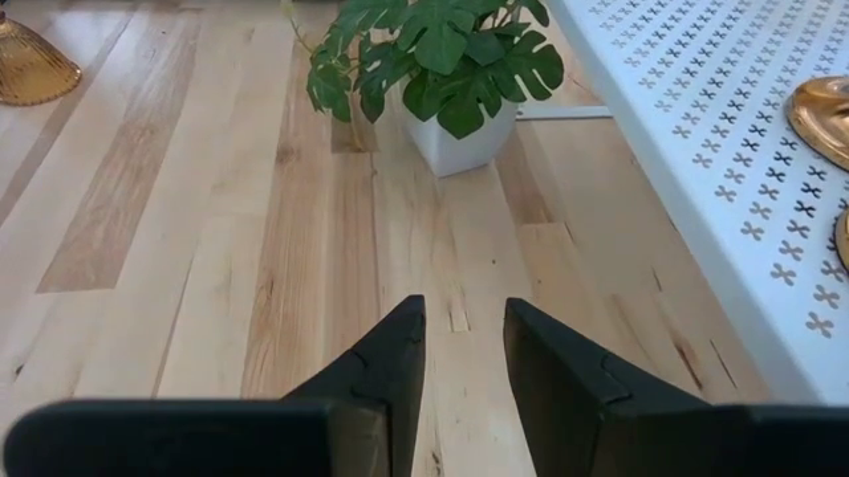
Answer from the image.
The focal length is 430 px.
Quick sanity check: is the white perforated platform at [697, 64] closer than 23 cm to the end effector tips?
yes
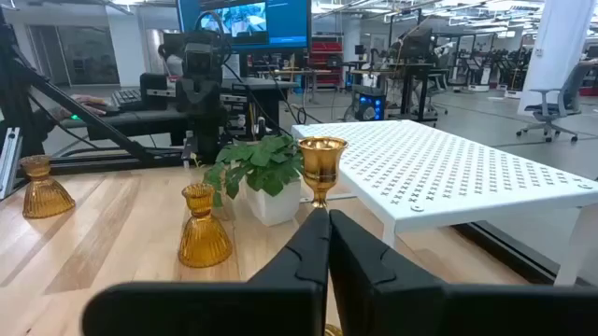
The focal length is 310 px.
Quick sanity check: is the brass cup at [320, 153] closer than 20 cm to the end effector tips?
yes
